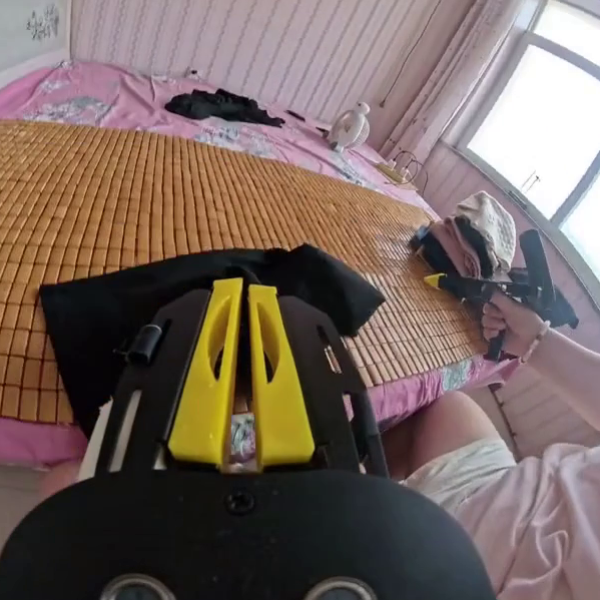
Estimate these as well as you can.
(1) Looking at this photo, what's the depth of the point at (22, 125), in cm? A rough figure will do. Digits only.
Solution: 55
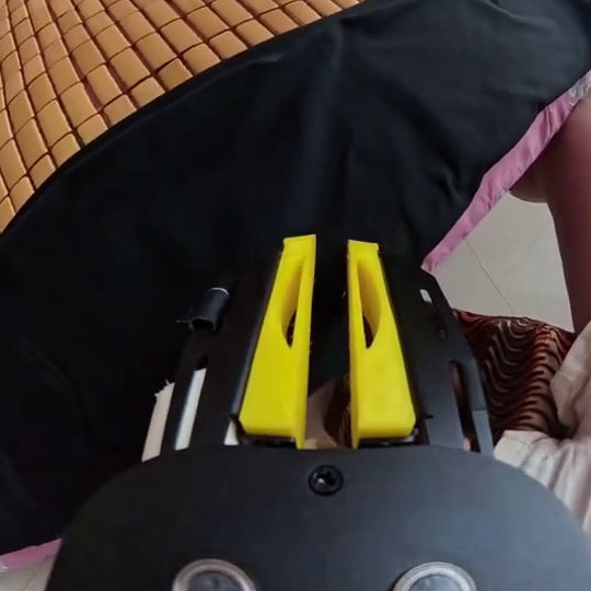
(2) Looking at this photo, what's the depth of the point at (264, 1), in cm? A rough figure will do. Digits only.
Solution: 23
